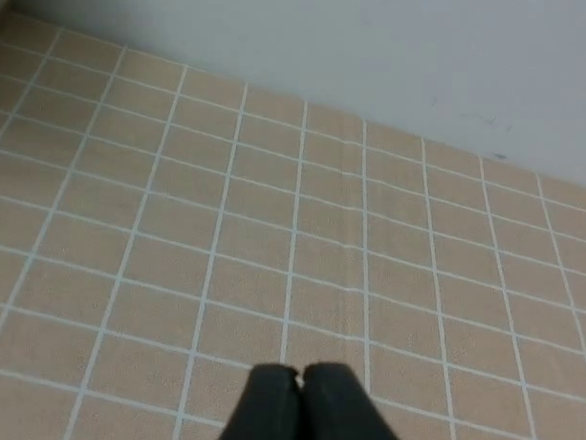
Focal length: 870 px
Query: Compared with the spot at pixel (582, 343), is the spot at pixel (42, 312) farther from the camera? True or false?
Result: False.
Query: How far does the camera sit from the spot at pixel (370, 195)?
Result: Close to 603 mm.
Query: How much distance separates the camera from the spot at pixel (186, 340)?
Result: Estimated at 455 mm.
